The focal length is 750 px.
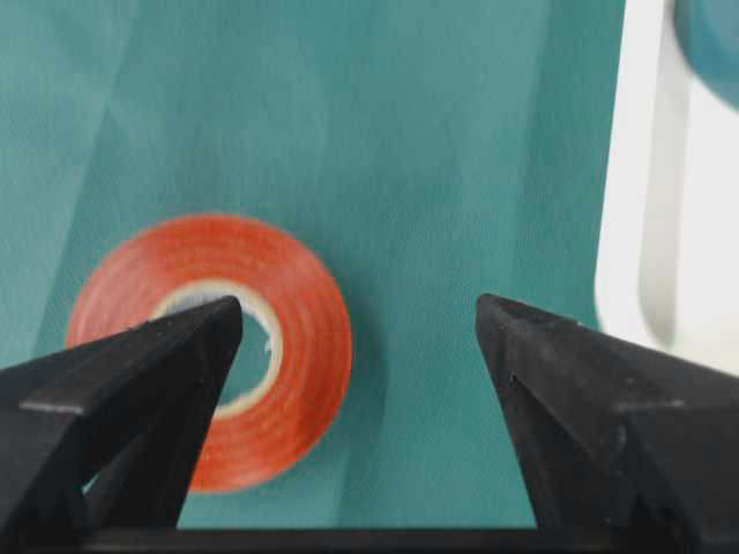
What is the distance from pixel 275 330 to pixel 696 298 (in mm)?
130

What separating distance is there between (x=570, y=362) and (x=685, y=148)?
164 mm

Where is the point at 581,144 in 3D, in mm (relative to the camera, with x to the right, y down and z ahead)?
(69, -45, 239)

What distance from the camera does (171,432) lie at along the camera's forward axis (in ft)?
0.419

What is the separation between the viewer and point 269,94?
232mm

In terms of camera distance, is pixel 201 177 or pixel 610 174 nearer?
pixel 610 174

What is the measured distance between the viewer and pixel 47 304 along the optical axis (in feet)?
0.690

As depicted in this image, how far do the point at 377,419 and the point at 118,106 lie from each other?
121 millimetres

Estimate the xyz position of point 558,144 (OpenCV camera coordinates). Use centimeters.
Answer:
(6.1, -4.5, 23.8)

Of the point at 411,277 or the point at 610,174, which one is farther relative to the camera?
the point at 411,277

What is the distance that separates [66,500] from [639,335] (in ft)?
0.459

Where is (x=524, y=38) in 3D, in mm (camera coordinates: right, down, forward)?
(52, -82, 246)

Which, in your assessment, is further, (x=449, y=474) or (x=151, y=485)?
(x=449, y=474)

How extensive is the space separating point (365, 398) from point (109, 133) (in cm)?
10.9

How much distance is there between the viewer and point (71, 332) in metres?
0.191

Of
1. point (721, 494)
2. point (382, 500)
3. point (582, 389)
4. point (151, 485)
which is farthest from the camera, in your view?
point (382, 500)

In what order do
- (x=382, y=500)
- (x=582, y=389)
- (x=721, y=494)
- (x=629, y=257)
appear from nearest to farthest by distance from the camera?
1. (x=721, y=494)
2. (x=582, y=389)
3. (x=629, y=257)
4. (x=382, y=500)

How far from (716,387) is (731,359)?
0.491ft

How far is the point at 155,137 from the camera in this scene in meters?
0.225

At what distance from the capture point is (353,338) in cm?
21.8

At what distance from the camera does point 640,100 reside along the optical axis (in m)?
0.195

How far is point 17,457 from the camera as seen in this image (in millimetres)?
80

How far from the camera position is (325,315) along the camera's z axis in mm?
198
